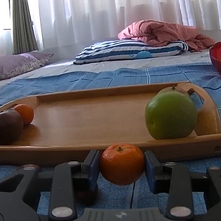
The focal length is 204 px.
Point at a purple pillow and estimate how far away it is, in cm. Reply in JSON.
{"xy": [10, 66], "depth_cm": 128.4}
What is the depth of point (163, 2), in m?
1.61
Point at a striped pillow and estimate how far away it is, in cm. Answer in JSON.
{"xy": [133, 52], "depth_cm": 119.5}
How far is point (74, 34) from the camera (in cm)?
176.4
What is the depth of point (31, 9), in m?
1.67
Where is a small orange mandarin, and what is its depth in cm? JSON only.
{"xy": [122, 163], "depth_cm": 11.9}
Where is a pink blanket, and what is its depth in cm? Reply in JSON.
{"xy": [163, 32], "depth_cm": 117.9}
